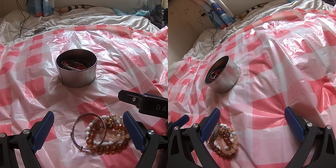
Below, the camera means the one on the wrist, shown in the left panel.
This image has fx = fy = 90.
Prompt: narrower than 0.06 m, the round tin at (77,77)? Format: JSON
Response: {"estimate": false}

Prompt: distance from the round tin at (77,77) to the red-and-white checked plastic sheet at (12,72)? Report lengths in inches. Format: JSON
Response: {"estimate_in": 8.3}

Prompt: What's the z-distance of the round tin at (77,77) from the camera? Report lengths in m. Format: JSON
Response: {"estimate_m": 0.199}

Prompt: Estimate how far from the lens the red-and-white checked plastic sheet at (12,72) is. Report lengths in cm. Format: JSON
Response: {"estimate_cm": 21.6}

